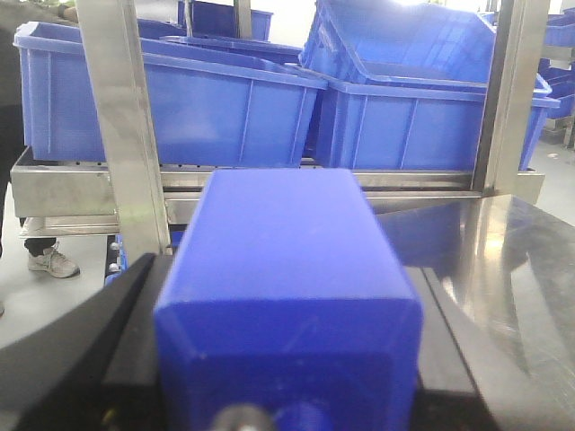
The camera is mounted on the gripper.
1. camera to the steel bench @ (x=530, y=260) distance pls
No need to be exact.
Approx. 24 in
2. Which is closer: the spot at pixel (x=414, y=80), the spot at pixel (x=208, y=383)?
The spot at pixel (x=208, y=383)
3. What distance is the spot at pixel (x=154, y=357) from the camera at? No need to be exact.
Approx. 3 in
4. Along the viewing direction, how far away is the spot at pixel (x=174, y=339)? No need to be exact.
Approx. 3 in
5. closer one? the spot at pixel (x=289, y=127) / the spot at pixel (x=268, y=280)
The spot at pixel (x=268, y=280)
